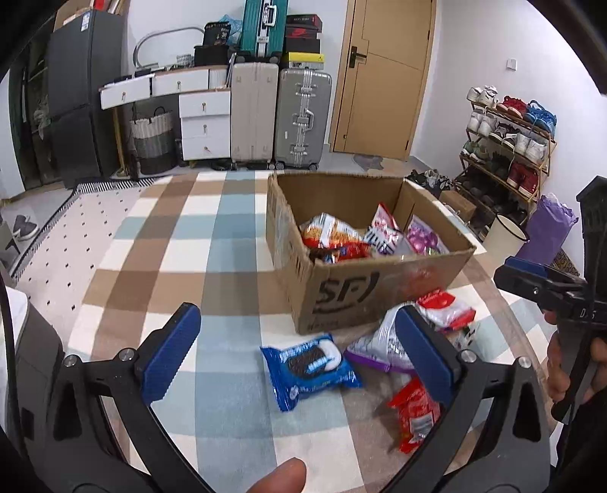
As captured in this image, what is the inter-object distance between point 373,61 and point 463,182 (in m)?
1.63

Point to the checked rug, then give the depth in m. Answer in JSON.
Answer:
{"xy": [213, 247], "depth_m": 0.393}

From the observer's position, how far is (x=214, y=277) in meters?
0.34

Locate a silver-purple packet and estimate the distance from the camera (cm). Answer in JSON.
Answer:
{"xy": [379, 341], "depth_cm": 22.2}

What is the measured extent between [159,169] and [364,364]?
7.491 ft

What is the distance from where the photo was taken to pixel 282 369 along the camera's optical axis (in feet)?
0.70

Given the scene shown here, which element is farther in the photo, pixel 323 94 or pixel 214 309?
pixel 323 94

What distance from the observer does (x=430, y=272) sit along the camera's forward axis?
9.81 inches

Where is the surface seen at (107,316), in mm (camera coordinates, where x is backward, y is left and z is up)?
(-246, 281, -116)

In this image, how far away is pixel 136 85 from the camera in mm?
1274

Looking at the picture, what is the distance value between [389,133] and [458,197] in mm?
1352

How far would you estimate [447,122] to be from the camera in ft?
6.69

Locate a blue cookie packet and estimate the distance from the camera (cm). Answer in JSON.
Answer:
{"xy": [311, 364], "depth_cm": 21.7}

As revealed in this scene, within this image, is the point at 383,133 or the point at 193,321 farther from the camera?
the point at 383,133

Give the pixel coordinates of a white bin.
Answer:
[504, 235]

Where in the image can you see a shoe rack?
(508, 151)

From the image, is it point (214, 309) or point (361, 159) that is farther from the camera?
point (361, 159)

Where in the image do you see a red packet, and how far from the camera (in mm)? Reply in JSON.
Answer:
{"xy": [415, 415], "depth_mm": 162}

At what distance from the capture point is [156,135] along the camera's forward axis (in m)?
1.66

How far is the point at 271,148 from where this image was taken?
1934 millimetres

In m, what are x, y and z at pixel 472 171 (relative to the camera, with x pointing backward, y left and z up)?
(-1.687, -1.662, 0.629)

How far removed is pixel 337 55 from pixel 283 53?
72.3 cm

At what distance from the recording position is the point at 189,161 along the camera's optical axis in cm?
195.4
